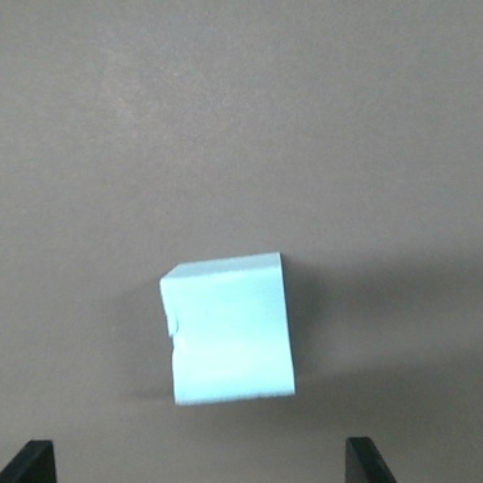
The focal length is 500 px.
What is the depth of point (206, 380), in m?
0.236
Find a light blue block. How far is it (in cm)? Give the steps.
Pixel: (225, 308)
Opposite edges: (170, 336), (287, 323)
Apparent size = sqrt((287 - 170)^2 + (336 - 323)^2) = 118 px
Real size: about 5.5 cm
Distance from the camera = focal length * real size / apparent size = 500 * 5.5 / 118 = 23.3 cm
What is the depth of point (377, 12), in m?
0.257
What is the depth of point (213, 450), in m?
0.303
